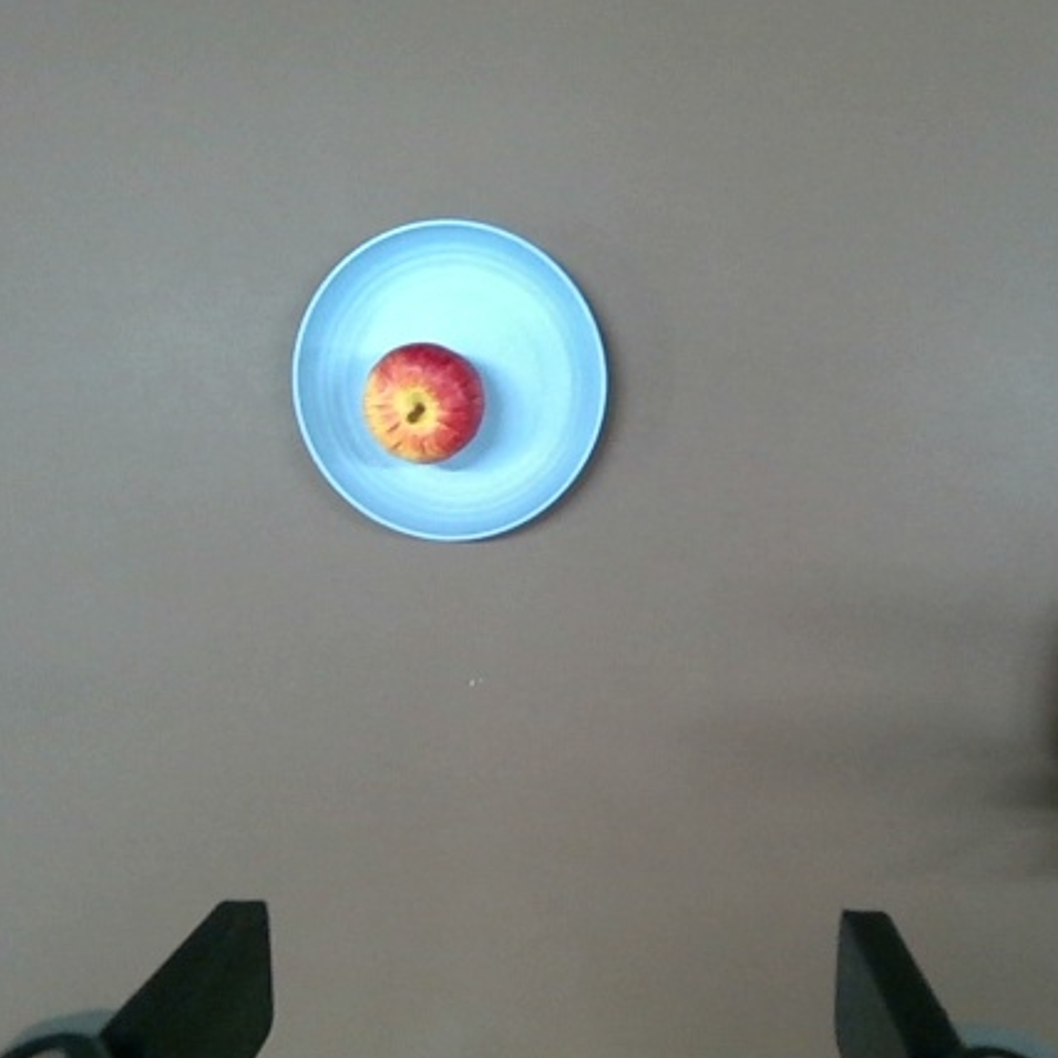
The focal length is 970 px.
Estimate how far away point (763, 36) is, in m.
0.60
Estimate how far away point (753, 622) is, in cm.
65.2
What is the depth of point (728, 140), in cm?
60.6
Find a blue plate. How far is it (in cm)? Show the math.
Location: (450, 281)
Edges: (449, 222), (449, 540)
Size in pixels = 540 − 222 = 318 px
True size ≈ 19.8 cm
Distance = focal length × true size / size in pixels = 970 × 19.8 / 318 = 60.4 cm
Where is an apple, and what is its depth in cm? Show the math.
Location: (423, 386)
Edges: (363, 403), (483, 403)
Size in pixels = 483 − 363 = 120 px
True size ≈ 7.0 cm
Distance = focal length × true size / size in pixels = 970 × 7.0 / 120 = 56.6 cm
